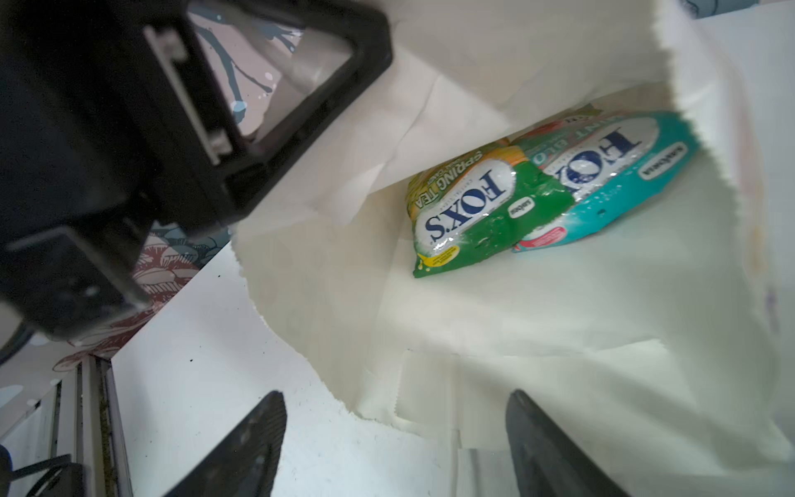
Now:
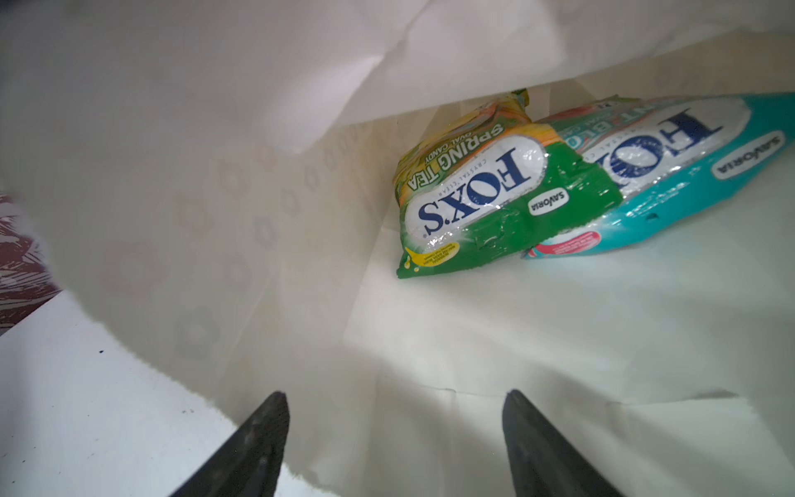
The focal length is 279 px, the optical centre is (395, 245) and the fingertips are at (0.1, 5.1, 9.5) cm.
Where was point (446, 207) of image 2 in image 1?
[446, 218]
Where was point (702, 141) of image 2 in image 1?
[629, 152]
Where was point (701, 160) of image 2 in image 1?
[630, 167]
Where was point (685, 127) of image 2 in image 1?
[616, 143]
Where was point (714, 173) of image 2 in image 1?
[640, 175]
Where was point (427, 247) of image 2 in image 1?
[434, 251]
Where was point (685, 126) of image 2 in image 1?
[616, 142]
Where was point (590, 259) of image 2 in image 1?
[563, 251]
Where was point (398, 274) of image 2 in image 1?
[414, 275]
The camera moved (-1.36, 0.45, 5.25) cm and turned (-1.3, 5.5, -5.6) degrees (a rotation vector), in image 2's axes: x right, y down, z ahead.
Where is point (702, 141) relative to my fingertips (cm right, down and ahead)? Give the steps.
Same point in image 1: (629, 152)
Lens distortion: small
With the camera's turn undone = (629, 152) rotated by (1.3, -5.5, 5.6) degrees = (595, 172)
Shift in x = 595 − 702 = -107 px
Pixels from centre = 595 − 395 = 200 px
Depth = (focal length × move right − pixels from centre × move ahead) / shift = (279 × (-1.36) − 200 × 5.25) / (-107) = (-379.44 − 1050) / (-107) = -1429.44 / (-107) = 13.4 cm
Right of the camera ≈ 14.9 cm
Down from the camera ≈ -4.7 cm
Offset = (right, down, depth) − fingertips = (14.9, -4.7, 13.4) − (0.1, 5.1, 9.5) = (14.8, -9.8, 3.9) cm
Between the fingers? no
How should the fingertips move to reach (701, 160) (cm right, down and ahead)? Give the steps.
Same point in image 1: (630, 167)
Lens distortion: small
With the camera's turn undone = (630, 167) rotated by (1.3, -5.5, 5.6) degrees = (595, 187)
Shift in x = 595 − 701 = -106 px
Pixels from centre = 595 − 395 = 200 px
Depth = (focal length × move right − pixels from centre × move ahead) / shift = (279 × (-1.36) − 200 × 5.25) / (-106) = (-379.44 − 1050) / (-106) = -1429.44 / (-106) = 13.5 cm
Right of the camera ≈ 14.9 cm
Down from the camera ≈ -3.8 cm
Offset = (right, down, depth) − fingertips = (14.9, -3.8, 13.5) − (0.1, 5.1, 9.5) = (14.8, -8.9, 4.0) cm
Between the fingers? no
